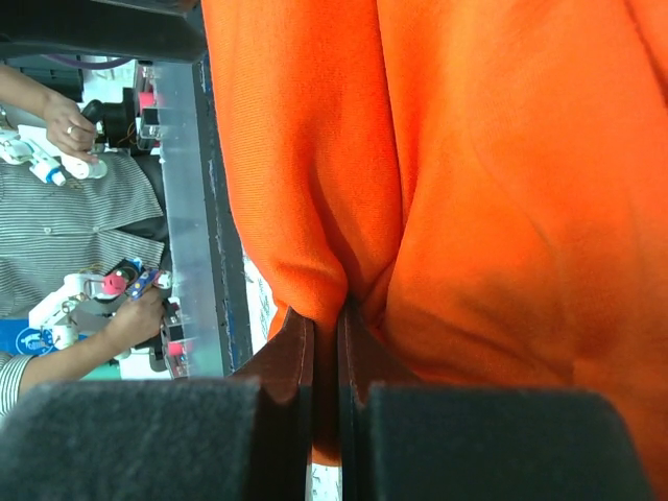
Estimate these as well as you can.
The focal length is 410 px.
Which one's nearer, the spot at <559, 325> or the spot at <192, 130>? spot at <559, 325>
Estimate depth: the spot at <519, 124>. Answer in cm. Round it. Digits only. 8
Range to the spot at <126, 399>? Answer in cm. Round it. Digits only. 3
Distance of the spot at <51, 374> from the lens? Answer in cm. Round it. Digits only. 82
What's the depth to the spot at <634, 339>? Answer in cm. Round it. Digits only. 8
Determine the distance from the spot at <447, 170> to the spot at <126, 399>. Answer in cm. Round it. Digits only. 9
